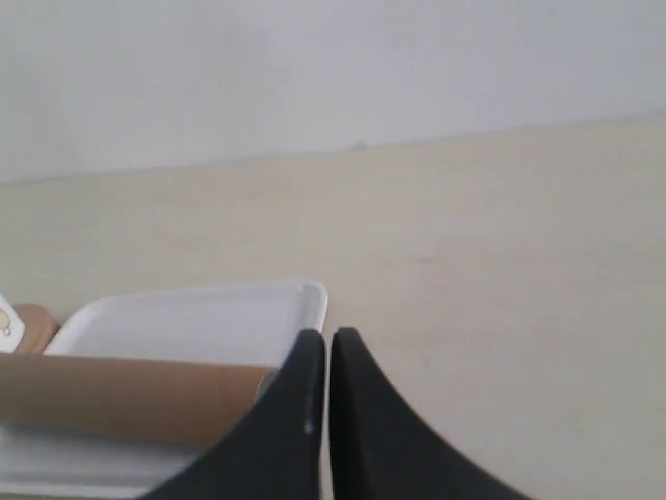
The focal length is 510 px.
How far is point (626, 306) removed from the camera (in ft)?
1.226

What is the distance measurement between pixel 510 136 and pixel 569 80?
0.294 ft

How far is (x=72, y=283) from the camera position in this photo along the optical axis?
0.593 metres

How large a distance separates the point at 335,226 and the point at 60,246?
1.262 ft

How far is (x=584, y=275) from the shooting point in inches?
16.13

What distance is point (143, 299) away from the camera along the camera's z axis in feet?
1.698

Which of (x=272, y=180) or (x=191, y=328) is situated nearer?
(x=191, y=328)

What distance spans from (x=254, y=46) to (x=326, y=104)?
11.5 centimetres

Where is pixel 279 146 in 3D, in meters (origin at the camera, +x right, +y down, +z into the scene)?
(-0.074, -0.116, 0.728)

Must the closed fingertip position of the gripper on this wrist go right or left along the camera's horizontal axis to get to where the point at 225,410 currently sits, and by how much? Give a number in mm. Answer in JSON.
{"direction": "left", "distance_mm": 65}

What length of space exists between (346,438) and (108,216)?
73.0cm

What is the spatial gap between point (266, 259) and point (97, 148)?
458mm

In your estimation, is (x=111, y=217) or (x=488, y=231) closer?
(x=488, y=231)

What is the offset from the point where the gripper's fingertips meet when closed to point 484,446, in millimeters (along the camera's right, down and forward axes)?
(92, 99, 190)

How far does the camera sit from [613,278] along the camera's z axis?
399mm

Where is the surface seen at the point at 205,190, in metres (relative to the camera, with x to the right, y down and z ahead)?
(-0.179, -0.054, 0.730)

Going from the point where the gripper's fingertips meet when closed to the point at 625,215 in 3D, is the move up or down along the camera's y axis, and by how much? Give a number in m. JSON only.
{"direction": "up", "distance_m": 0.044}

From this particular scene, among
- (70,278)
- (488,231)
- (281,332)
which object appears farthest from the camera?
(70,278)

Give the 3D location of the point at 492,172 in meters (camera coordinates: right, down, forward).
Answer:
(0.181, -0.063, 0.576)

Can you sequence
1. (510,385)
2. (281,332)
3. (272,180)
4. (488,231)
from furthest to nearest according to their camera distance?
(272,180) > (488,231) > (281,332) > (510,385)

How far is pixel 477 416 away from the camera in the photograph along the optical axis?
1.080ft

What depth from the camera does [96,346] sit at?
476mm

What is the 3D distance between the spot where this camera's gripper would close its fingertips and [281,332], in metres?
0.322

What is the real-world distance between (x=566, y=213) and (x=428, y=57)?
0.792 ft

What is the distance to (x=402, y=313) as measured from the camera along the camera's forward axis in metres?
0.423

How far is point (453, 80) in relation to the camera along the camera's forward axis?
0.604 metres

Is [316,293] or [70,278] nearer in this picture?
[316,293]
